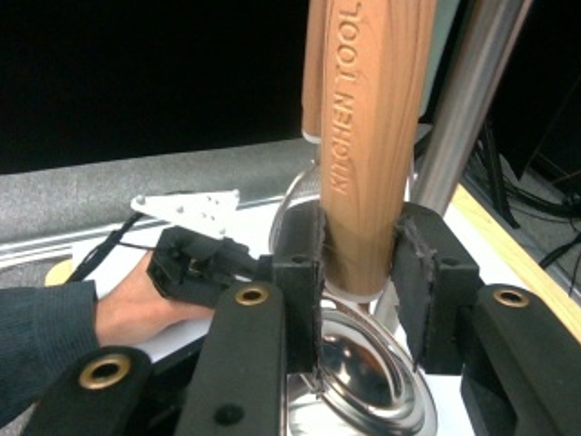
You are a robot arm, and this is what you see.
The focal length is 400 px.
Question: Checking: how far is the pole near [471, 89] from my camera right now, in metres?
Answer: The pole near [471, 89] sits about 0.137m away.

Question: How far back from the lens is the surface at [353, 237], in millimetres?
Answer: The camera is 96mm from the surface at [353, 237].

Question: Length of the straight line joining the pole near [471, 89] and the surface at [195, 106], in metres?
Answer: 1.213m

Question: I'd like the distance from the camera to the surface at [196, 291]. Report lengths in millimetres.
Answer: I'd say 343mm.

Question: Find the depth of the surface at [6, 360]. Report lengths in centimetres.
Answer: The camera is 33.6cm from the surface at [6, 360].

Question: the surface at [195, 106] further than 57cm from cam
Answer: yes

